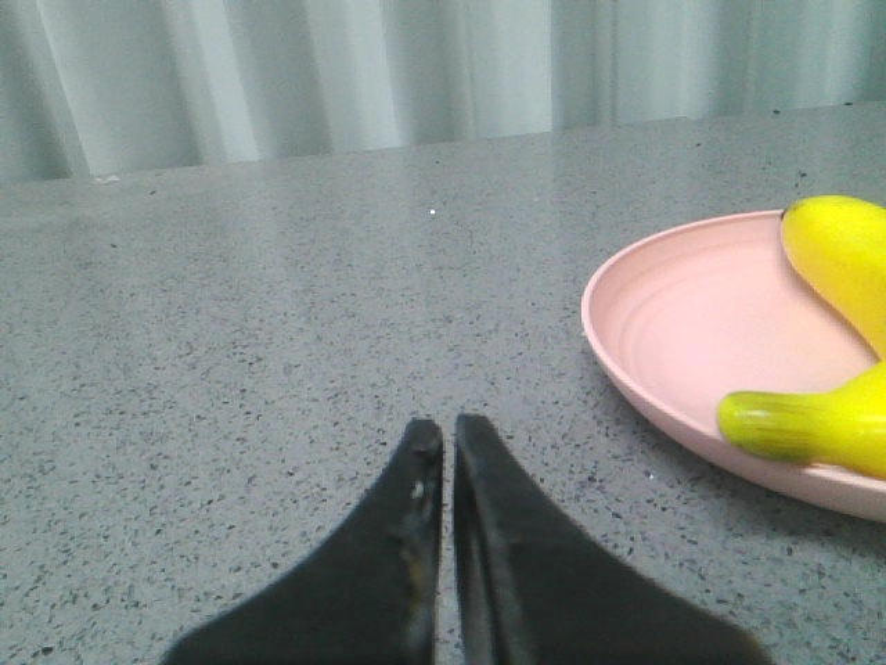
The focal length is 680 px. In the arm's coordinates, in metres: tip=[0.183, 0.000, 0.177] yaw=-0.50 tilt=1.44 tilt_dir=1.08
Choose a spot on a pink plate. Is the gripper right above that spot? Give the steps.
Pink plate: at (692, 319)
Going straight down, the gripper lands: below the image
Offset right in the image ≈ 0.107 m
Offset up in the image ≈ 0.171 m
Image right, in the arm's axes = (cos(yaw), sin(yaw)) = (cos(-0.50), sin(-0.50)) = (0.878, -0.479)
Image up, in the arm's axes = (-sin(yaw), cos(yaw)) = (0.479, 0.878)
Move = offset right · image right + offset up · image up = 0.107 · (0.878, -0.479) + 0.171 · (0.479, 0.878) = (0.176, 0.099) m
New position = tip + move = (0.183, 0.000) + (0.176, 0.099) = (0.359, 0.099) m
Distance to move = √(0.176² + 0.099²) = 0.202 m
Lined up (within 0.02 m)? 0.202 ≥ 0.02, so no
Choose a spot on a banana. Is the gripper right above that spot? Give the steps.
Banana: at (847, 421)
Going straight down, the gripper lands: below the image
Offset right in the image ≈ 0.100 m
Offset up in the image ≈ 0.050 m
Image right, in the arm's axes = (cos(yaw), sin(yaw)) = (cos(-0.50), sin(-0.50)) = (0.878, -0.479)
Image up, in the arm's axes = (-sin(yaw), cos(yaw)) = (0.479, 0.878)
Move = offset right · image right + offset up · image up = 0.100 · (0.878, -0.479) + 0.050 · (0.479, 0.878) = (0.112, -0.004) m
New position = tip + move = (0.183, 0.000) + (0.112, -0.004) = (0.295, -0.004) m
Distance to move = √(0.112² + (-0.004)²) = 0.112 m
Lined up (within 0.02 m)? 0.112 ≥ 0.02, so no
